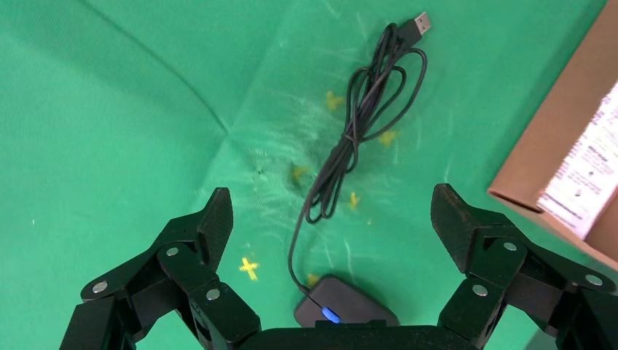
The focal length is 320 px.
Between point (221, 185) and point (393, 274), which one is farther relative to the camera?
point (393, 274)

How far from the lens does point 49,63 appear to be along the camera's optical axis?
0.193 metres

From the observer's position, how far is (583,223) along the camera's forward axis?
35.0 cm

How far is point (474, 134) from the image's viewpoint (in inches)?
11.29

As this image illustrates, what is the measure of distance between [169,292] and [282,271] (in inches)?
7.35

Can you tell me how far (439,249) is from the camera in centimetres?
31.8

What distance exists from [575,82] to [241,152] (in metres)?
0.290

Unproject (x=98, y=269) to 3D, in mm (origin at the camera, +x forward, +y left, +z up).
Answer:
(234, 159, -68)

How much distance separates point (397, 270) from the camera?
0.311 m

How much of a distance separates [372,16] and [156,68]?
0.157 meters

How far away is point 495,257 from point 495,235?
0.053ft

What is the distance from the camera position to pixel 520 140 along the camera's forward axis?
296mm

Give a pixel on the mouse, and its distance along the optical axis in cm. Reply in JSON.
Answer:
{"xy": [347, 312], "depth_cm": 30.2}

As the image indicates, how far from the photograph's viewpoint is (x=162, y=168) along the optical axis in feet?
0.743

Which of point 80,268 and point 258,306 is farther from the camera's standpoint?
point 258,306

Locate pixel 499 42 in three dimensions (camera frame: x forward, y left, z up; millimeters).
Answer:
(266, -159, 115)

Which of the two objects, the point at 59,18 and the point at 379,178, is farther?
the point at 379,178

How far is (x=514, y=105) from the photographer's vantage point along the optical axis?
0.289 m
